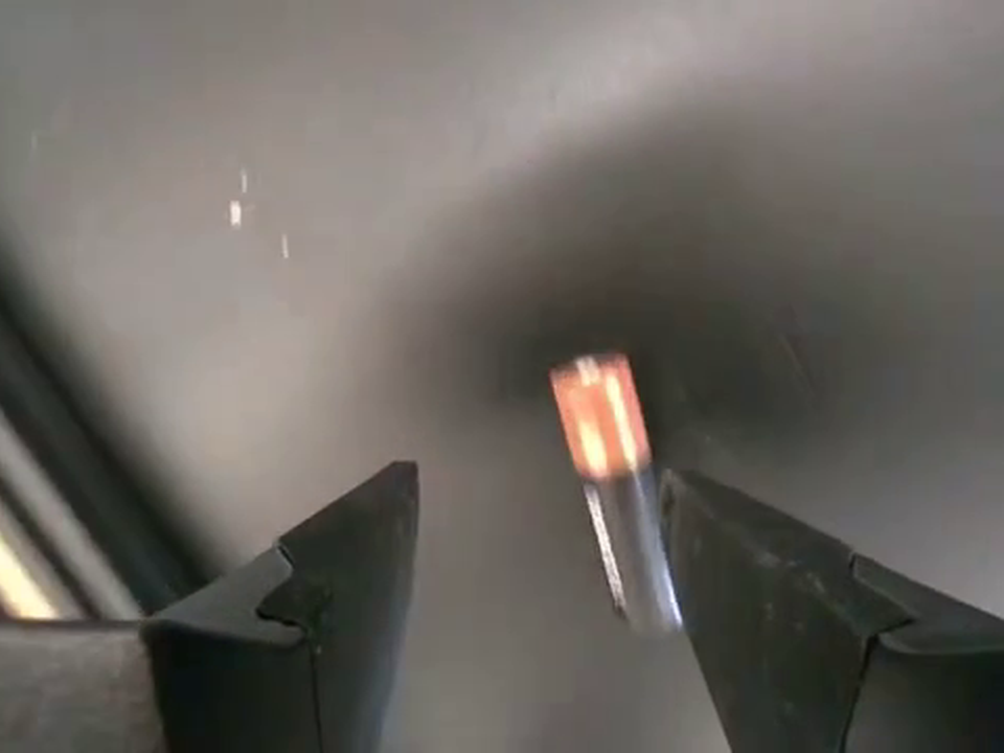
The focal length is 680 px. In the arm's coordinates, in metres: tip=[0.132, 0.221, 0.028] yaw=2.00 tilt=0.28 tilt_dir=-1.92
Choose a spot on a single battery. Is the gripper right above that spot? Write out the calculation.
Single battery: pixel (609, 471)
Spot straight below the gripper: (555, 460)
Gap right in the image ~ 0.011 m
Gap up in the image ~ 0.003 m
Image right, in the arm's axes = (cos(yaw), sin(yaw)) = (cos(2.00), sin(2.00)) = (-0.416, 0.909)
Image up, in the arm's axes = (-sin(yaw), cos(yaw)) = (-0.909, -0.416)
Move = gap right * image right + gap up * image up = 0.011 * (-0.416, 0.909) + 0.003 * (-0.909, -0.416) = (-0.007, 0.009) m
Target = tip + move = (0.132, 0.221) + (-0.007, 0.009) = (0.125, 0.230) m
Distance to move = sqrt((-0.007)**2 + 0.009**2) = 0.011 m
Lined up (within 0.02 m)? 0.011 < 0.02, so yes
